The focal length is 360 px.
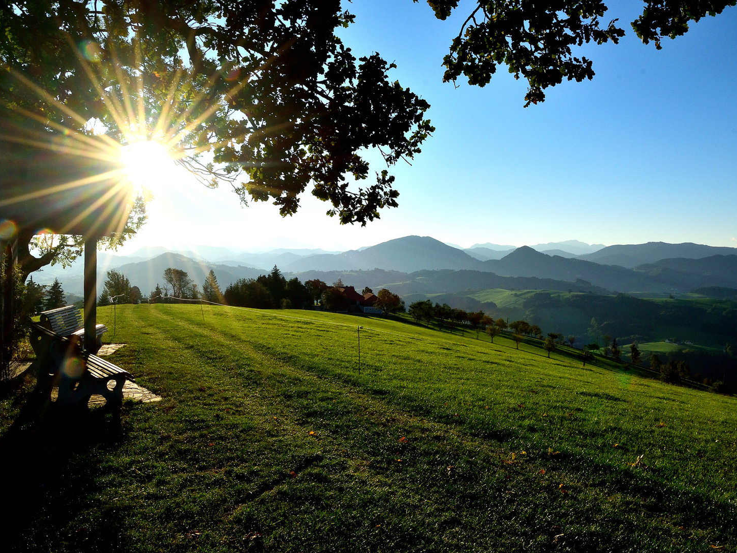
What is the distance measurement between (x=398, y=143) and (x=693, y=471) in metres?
8.65

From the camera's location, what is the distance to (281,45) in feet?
24.9

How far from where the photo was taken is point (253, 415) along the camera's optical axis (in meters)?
8.25

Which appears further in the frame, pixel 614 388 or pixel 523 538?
pixel 614 388

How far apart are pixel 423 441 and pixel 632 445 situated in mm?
4434

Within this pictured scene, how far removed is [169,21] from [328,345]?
12750mm

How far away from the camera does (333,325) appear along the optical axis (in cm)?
2856

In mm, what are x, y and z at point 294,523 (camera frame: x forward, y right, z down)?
(4746, -951, 3204)

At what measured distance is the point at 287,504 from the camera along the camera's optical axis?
201 inches

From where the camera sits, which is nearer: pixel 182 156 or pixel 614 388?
pixel 182 156

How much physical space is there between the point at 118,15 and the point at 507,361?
802 inches

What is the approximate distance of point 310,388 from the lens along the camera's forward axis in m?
10.1

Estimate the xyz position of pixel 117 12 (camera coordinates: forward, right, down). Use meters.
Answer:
(7.93, -5.32, -5.62)

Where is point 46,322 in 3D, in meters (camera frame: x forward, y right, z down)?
(11.46, -9.82, 1.42)

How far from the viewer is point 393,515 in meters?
4.94

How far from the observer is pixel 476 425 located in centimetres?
796

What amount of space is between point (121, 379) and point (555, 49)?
36.7ft

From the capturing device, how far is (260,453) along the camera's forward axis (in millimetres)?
6438

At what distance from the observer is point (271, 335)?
19.0m

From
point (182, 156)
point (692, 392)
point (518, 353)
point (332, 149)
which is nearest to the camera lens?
point (332, 149)

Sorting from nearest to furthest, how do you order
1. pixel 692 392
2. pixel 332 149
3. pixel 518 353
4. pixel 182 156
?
pixel 332 149
pixel 182 156
pixel 692 392
pixel 518 353

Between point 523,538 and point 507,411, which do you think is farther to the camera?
point 507,411

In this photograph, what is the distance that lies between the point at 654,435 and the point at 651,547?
4.62 m
